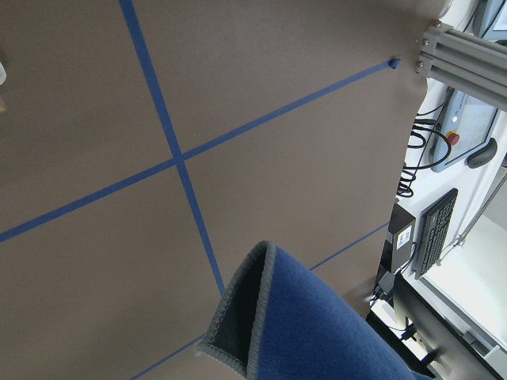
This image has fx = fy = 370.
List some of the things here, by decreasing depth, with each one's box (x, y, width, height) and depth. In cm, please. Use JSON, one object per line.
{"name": "black keyboard", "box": [414, 188, 44, 91], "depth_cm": 117.5}
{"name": "black box", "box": [381, 203, 35, 70], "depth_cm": 102.0}

